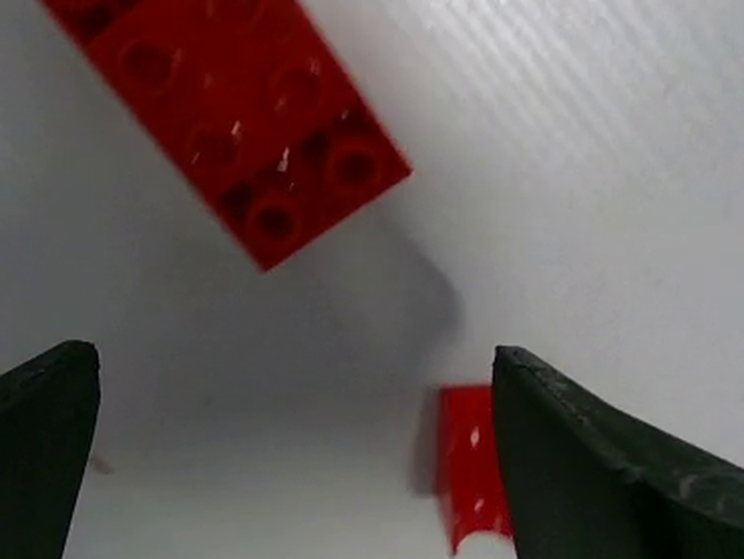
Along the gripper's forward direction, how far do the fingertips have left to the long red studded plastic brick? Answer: 2.1 cm
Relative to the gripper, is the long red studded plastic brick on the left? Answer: Yes
